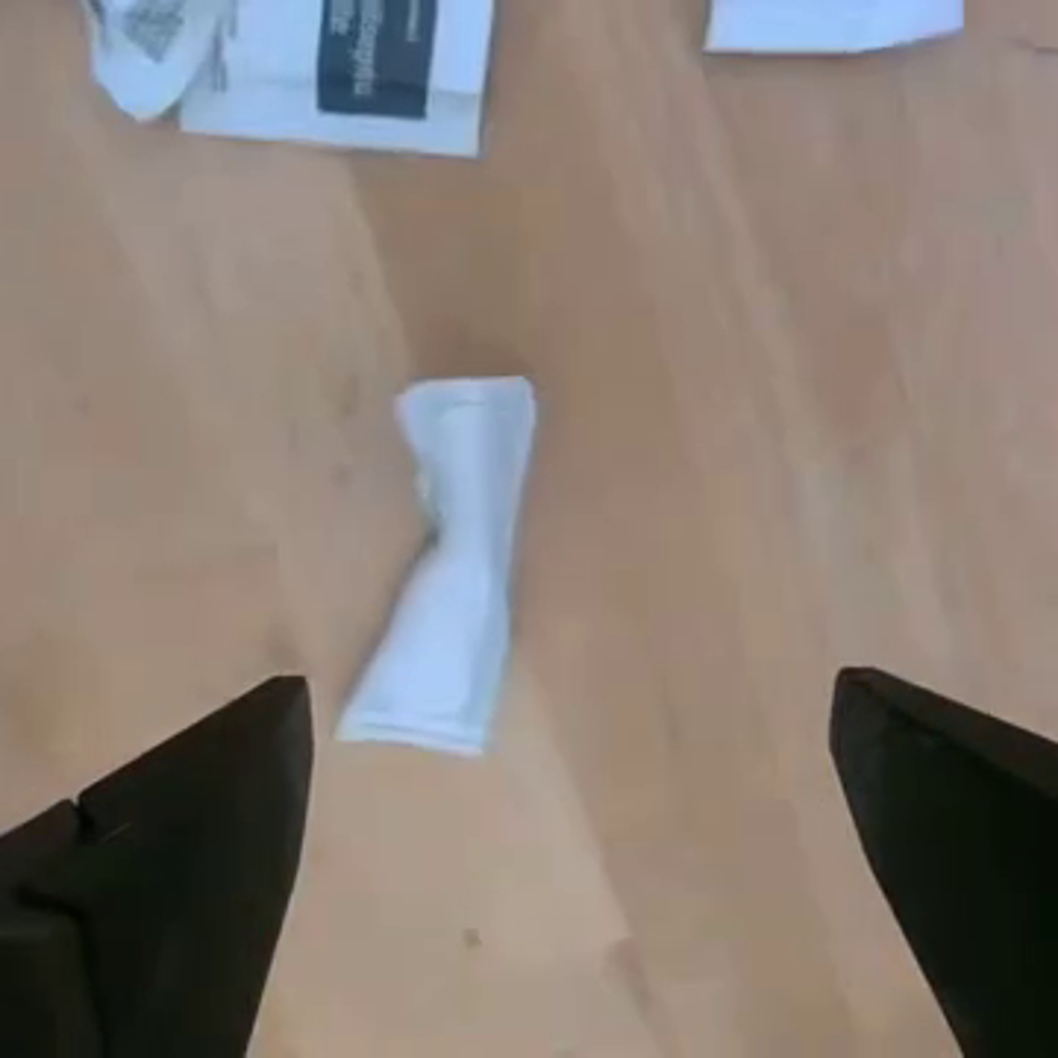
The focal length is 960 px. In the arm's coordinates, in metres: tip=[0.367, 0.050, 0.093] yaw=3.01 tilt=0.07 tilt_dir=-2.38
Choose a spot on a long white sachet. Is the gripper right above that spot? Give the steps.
Long white sachet: pixel (448, 559)
Where the gripper would land: (508, 504)
Offset right in the image ≈ -0.013 m
Offset up in the image ≈ -0.013 m
Image right, in the arm's axes = (cos(yaw), sin(yaw)) = (cos(3.01), sin(3.01)) = (-0.991, 0.131)
Image up, in the arm's axes = (-sin(yaw), cos(yaw)) = (-0.131, -0.991)
Move = offset right × image right + offset up × image up = -0.013 × (-0.991, 0.131) + (-0.013) × (-0.131, -0.991) = (0.015, 0.011) m
Target = tip + move = (0.367, 0.050) + (0.015, 0.011) = (0.382, 0.061) m
Distance to move = √(0.015² + 0.011²) = 0.019 m
Lined up (within 0.02 m)? 0.019 < 0.02, so yes
